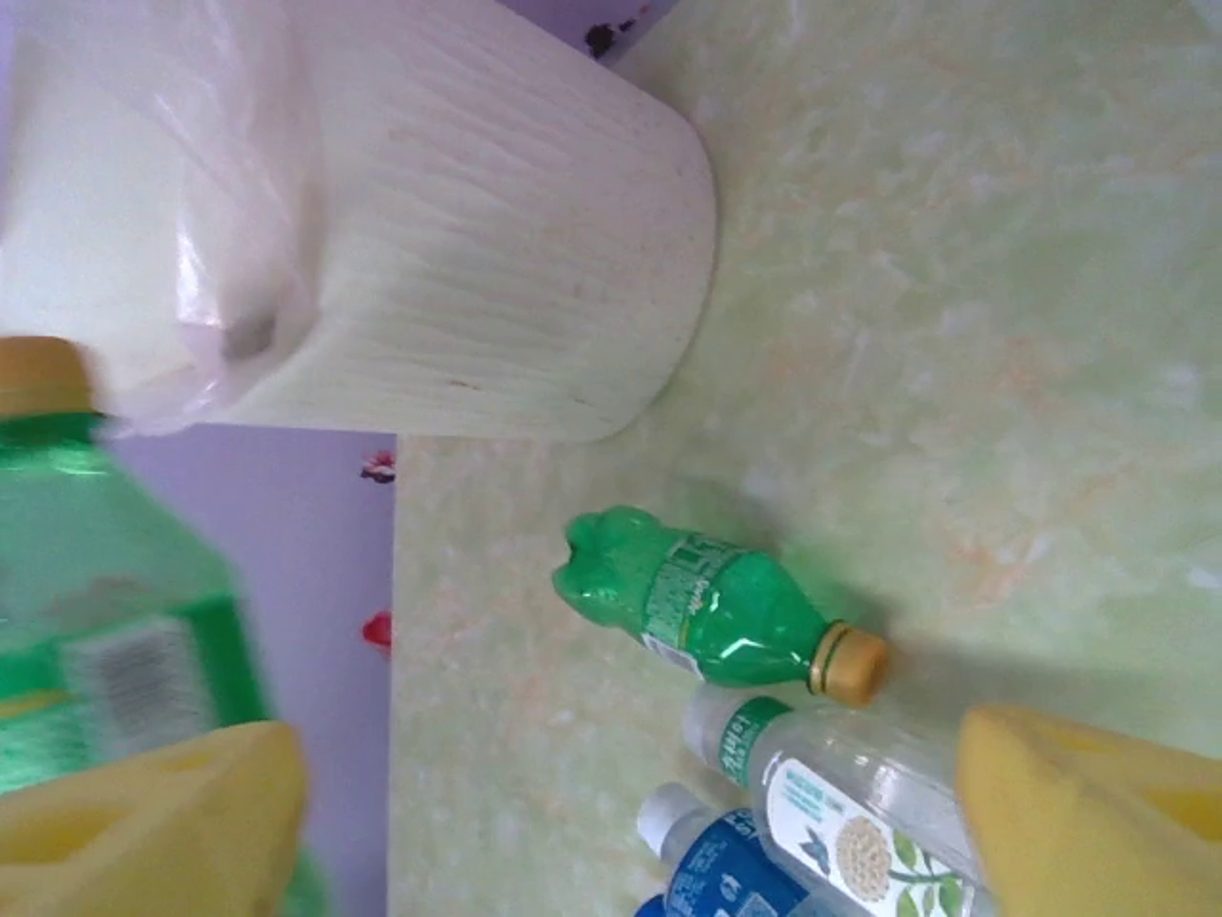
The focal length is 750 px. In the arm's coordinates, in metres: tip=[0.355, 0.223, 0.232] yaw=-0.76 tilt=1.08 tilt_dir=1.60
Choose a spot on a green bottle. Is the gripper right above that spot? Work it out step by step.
Green bottle: at (715, 606)
Where the gripper would land: (1215, 674)
Offset right in the picture ≈ -0.152 m
Offset up in the picture ≈ 0.026 m
Picture right, in the arm's axes = (cos(yaw), sin(yaw)) = (cos(-0.76), sin(-0.76)) = (0.725, -0.689)
Picture up, in the arm's axes = (-sin(yaw), cos(yaw)) = (0.689, 0.725)
Move = offset right × picture right + offset up × picture up = -0.152 × (0.725, -0.689) + 0.026 × (0.689, 0.725) = (-0.092, 0.124) m
New position = tip + move = (0.355, 0.223) + (-0.092, 0.124) = (0.263, 0.347) m
Length of the move = √((-0.092)² + 0.124²) = 0.154 m
Lined up (within 0.02 m)? 0.154 ≥ 0.02, so no
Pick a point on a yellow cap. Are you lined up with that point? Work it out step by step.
Yellow cap: at (850, 663)
Where the gripper would land: (1215, 674)
Offset right in the picture ≈ -0.106 m
Offset up in the picture ≈ 0.003 m
Picture right, in the arm's axes = (cos(yaw), sin(yaw)) = (cos(-0.76), sin(-0.76)) = (0.725, -0.689)
Picture up, in the arm's axes = (-sin(yaw), cos(yaw)) = (0.689, 0.725)
Move = offset right × picture right + offset up × picture up = -0.106 × (0.725, -0.689) + 0.003 × (0.689, 0.725) = (-0.075, 0.075) m
New position = tip + move = (0.355, 0.223) + (-0.075, 0.075) = (0.280, 0.298) m
Length of the move = √((-0.075)² + 0.075²) = 0.106 m
Lined up (within 0.02 m)? 0.106 ≥ 0.02, so no
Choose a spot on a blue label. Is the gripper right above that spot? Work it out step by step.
Blue label: at (728, 877)
Where the gripper would land: (1215, 674)
Offset right in the picture ≈ -0.150 m
Offset up in the picture ≈ -0.077 m
Picture right, in the arm's axes = (cos(yaw), sin(yaw)) = (cos(-0.76), sin(-0.76)) = (0.725, -0.689)
Picture up, in the arm's axes = (-sin(yaw), cos(yaw)) = (0.689, 0.725)
Move = offset right × picture right + offset up × picture up = -0.150 × (0.725, -0.689) + (-0.077) × (0.689, 0.725) = (-0.162, 0.048) m
New position = tip + move = (0.355, 0.223) + (-0.162, 0.048) = (0.193, 0.271) m
Length of the move = √((-0.162)² + 0.048²) = 0.169 m
Lined up (within 0.02 m)? 0.169 ≥ 0.02, so no
